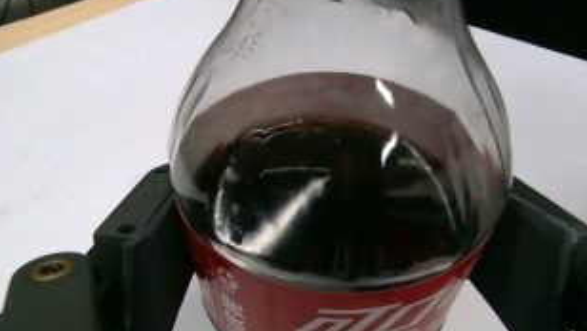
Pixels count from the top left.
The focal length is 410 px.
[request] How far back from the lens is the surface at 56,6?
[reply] 171.0 cm, roughly.
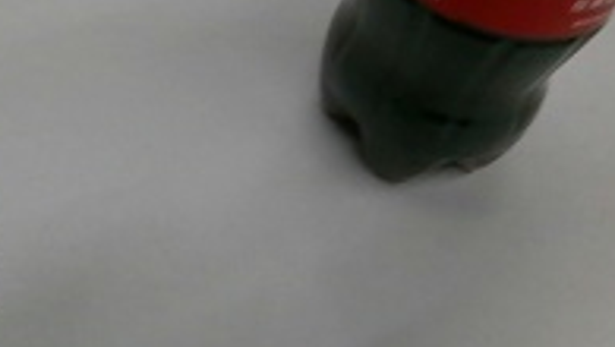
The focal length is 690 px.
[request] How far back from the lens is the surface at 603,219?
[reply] 21.3 cm, roughly.
